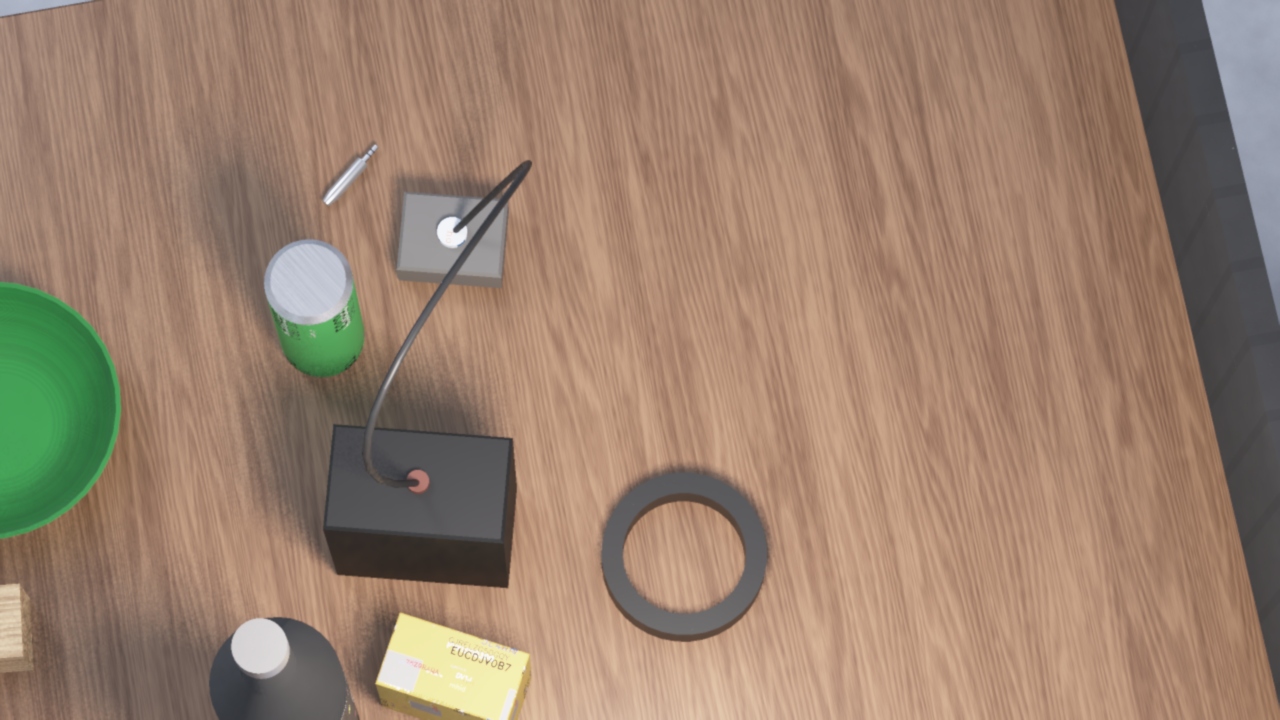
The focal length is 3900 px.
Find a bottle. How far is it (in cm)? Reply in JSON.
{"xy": [279, 674], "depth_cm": 212.3}
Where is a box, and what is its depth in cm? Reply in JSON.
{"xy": [451, 674], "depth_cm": 231.9}
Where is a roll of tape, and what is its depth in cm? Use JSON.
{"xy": [705, 496], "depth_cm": 241.0}
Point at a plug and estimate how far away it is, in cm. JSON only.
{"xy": [348, 178], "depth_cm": 247.5}
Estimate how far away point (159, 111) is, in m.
2.494
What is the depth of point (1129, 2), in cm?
247.2
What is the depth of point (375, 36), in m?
2.508
